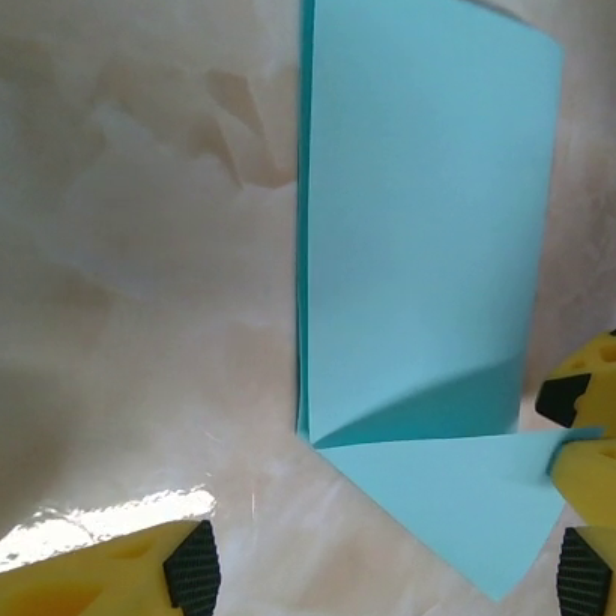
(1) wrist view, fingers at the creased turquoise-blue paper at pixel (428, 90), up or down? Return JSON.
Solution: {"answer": "up"}
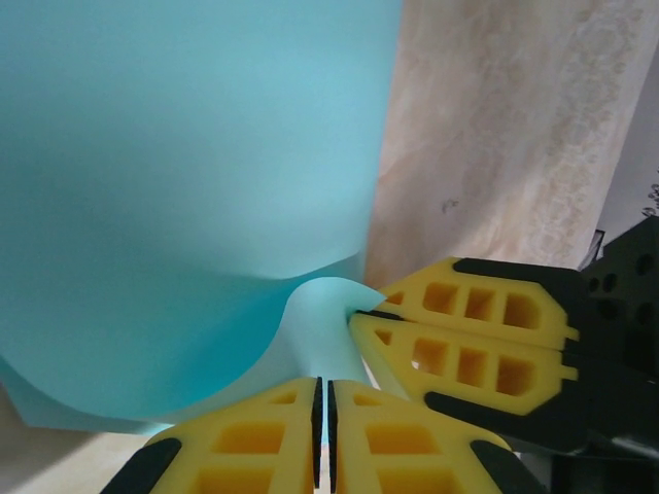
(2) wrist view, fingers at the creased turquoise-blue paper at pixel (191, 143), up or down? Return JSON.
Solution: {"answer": "up"}
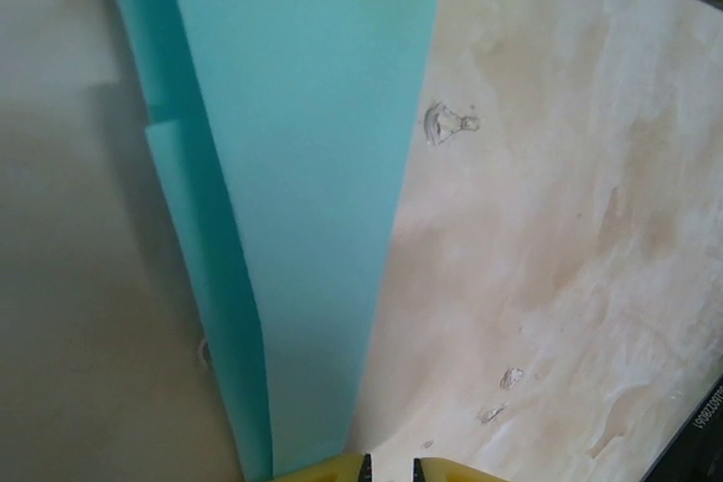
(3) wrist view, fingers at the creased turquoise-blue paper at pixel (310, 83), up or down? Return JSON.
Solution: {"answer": "up"}
